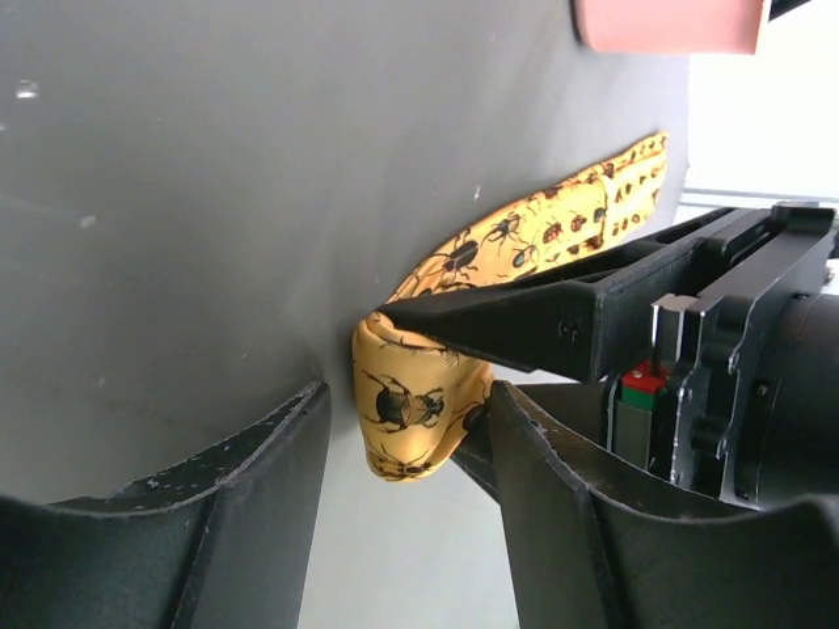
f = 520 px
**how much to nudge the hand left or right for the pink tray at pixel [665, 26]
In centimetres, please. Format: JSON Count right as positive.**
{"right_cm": 11.9}

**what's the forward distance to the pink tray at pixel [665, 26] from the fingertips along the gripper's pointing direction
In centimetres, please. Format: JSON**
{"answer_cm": 17.5}

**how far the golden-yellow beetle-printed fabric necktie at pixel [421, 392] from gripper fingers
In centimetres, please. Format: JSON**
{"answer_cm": 0.9}

